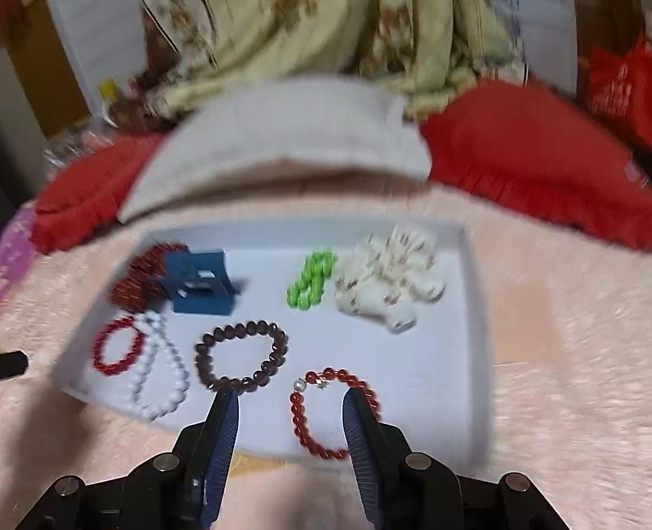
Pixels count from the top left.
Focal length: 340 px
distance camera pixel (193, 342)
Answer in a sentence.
The camera sees pixel (193, 342) at a depth of 26.1 cm.

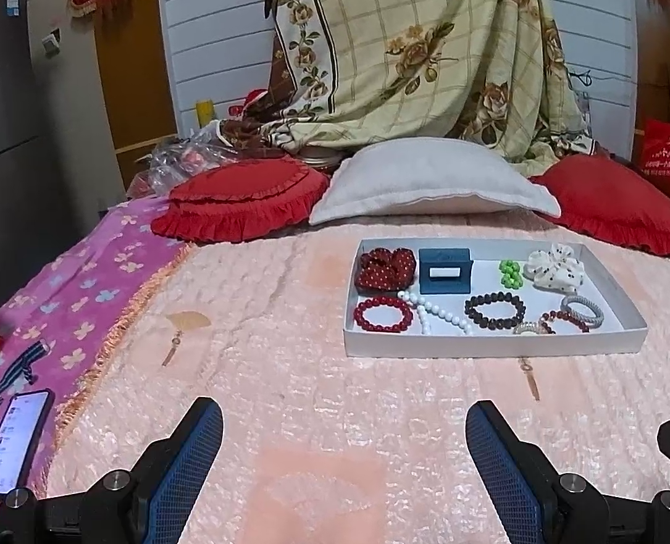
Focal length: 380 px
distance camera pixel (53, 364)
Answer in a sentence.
The camera sees pixel (53, 364) at a depth of 40.1 cm.

